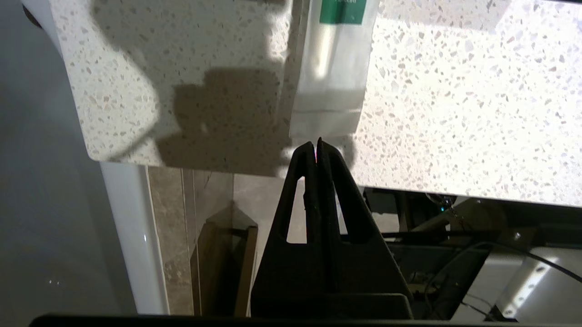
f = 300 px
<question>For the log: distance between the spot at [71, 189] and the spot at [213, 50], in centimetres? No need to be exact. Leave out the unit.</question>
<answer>102</answer>
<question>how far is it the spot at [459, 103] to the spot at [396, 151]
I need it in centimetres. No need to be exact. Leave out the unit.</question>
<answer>5</answer>
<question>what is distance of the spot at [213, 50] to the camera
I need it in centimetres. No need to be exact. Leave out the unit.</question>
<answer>19</answer>
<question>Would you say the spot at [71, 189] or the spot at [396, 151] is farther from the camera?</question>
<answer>spot at [71, 189]</answer>
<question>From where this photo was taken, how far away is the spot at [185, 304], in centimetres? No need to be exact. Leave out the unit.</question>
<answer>74</answer>
